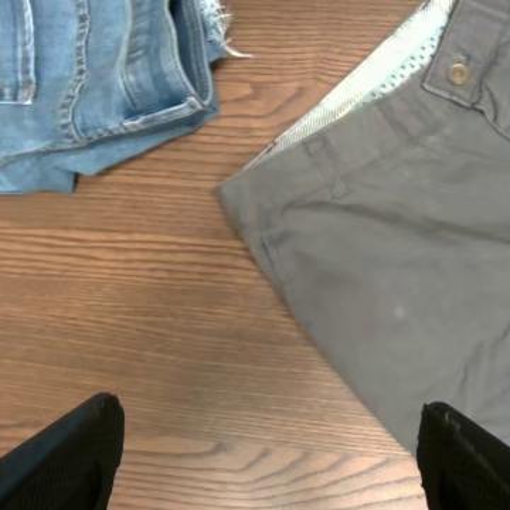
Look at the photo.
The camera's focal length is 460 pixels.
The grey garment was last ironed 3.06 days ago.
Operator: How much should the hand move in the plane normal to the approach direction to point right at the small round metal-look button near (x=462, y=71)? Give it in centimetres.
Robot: right: 14.3 cm, then up: 4.5 cm
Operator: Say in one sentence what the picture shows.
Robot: The picture shows a blue denim garment and a grey garment lying on a wood-grain surface, with two dark gripper fingertips at the bottom corners.
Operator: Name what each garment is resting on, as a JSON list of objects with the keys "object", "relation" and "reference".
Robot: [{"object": "blue denim garment", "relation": "on", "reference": "wooden surface"}, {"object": "grey garment", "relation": "on", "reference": "wooden surface"}]
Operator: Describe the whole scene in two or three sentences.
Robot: A brown surface with visible wood grain is seen from above, with a folded blue denim garment at the top left and a grey garment with a button covering much of the right side. The denim has a frayed white edge, and a pale patterned lining shows at the grey garment's waistband. Two dark gripper fingers reach in from the bottom corners.
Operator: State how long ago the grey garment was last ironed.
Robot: The grey garment was last ironed 3.06 days ago.
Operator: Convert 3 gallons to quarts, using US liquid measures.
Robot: 3 US gallons is equal to 12 US liquid quarts.
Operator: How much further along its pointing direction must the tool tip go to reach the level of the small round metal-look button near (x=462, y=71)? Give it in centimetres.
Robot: 30.2 cm
